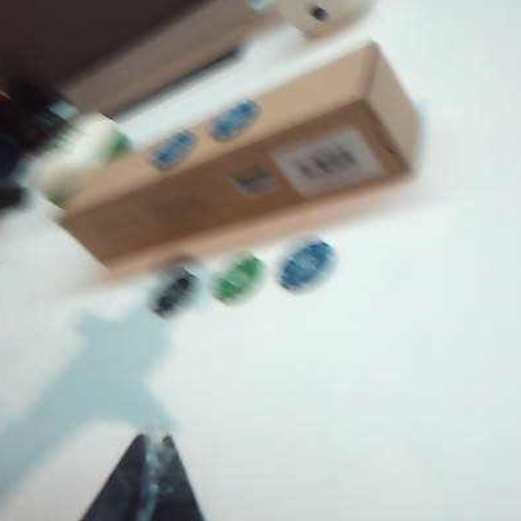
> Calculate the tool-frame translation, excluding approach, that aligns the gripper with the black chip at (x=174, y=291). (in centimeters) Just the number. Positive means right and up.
[-2.2, -20.2]
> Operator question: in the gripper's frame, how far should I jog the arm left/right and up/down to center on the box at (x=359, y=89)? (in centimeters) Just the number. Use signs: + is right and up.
[9.0, -4.1]
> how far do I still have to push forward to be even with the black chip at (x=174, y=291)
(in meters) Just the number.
0.278
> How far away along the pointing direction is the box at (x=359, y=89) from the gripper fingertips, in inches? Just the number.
10.5
